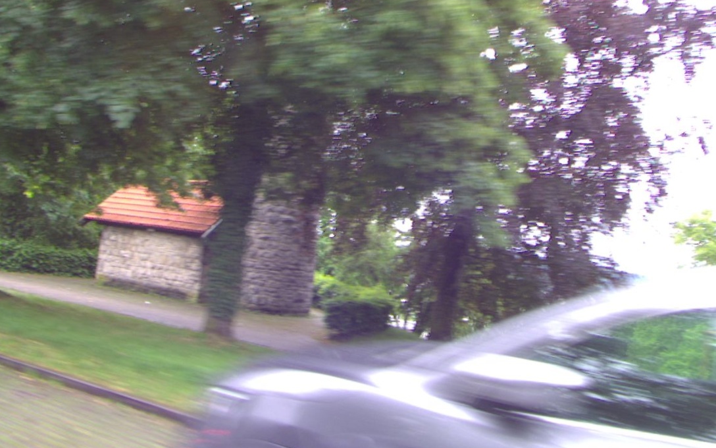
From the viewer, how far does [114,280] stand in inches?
1002

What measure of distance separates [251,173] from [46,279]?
1868cm

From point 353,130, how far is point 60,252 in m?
19.6

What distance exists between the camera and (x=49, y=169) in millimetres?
17854

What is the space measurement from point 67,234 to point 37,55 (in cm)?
2252

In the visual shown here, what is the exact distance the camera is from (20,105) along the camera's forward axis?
7.21m

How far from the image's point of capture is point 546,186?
16.3 metres

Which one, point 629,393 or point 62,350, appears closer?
point 629,393

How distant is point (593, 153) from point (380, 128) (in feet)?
21.6

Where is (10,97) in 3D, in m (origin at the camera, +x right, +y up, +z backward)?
(-3.80, 1.32, -7.32)

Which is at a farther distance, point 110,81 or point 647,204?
point 647,204

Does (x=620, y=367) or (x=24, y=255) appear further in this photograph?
(x=24, y=255)

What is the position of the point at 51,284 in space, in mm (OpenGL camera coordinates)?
(-11147, -2171, -23796)

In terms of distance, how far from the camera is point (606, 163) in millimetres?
17500

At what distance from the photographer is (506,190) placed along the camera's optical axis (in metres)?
9.92

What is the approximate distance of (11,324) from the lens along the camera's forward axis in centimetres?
850

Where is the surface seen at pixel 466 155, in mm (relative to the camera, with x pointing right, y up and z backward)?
(1613, 974, -9718)

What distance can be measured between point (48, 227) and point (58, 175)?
14.0 metres

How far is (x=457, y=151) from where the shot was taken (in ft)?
31.7

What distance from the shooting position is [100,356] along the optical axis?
7070 millimetres

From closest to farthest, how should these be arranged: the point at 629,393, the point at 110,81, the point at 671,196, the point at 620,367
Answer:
the point at 620,367
the point at 629,393
the point at 110,81
the point at 671,196

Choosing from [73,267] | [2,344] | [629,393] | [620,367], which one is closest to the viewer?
[620,367]

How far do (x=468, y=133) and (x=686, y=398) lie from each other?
6835 millimetres
